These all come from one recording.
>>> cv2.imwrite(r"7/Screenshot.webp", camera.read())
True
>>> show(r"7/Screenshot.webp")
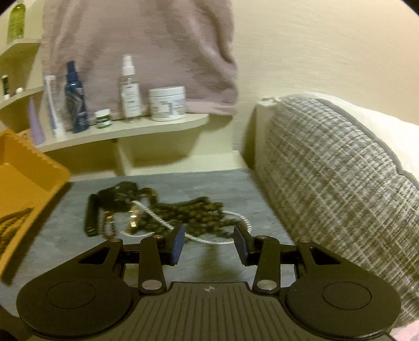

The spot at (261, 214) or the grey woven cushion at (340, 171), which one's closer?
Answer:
That would be the grey woven cushion at (340, 171).
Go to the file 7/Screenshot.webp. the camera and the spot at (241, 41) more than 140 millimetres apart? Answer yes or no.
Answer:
Yes.
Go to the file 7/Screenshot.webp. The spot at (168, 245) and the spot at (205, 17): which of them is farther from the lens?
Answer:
The spot at (205, 17) lies farther out.
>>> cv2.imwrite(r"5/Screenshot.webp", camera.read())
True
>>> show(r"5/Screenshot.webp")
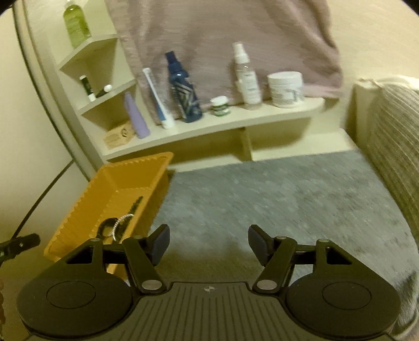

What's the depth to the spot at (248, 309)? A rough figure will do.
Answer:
44 millimetres or so.
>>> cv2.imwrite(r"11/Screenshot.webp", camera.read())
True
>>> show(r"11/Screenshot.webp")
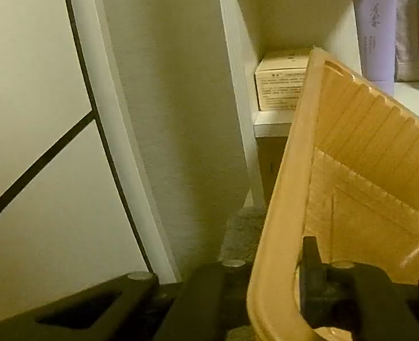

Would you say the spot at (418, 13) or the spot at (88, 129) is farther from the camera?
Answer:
Probably the spot at (88, 129).
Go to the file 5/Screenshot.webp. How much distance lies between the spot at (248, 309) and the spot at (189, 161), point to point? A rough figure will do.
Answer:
Around 438 millimetres.
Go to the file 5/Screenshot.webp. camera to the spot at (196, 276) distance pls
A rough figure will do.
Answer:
Depth: 241 millimetres.
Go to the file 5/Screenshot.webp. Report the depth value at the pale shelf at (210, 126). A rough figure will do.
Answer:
Roughly 356 millimetres from the viewpoint.
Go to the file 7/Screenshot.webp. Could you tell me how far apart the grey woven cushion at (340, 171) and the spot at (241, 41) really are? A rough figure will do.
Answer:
roughly 355 millimetres
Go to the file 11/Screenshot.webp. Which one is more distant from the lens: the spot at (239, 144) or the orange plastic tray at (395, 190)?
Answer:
The spot at (239, 144) is further.
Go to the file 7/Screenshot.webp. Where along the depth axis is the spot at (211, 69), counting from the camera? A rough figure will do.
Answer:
Approximately 337 millimetres.
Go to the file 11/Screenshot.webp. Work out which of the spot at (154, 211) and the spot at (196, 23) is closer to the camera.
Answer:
The spot at (196, 23) is closer.
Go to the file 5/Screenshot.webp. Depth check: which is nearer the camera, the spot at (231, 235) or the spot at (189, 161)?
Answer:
The nearer one is the spot at (231, 235).
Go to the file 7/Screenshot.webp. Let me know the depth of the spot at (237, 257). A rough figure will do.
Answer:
Somewhere near 198 millimetres.
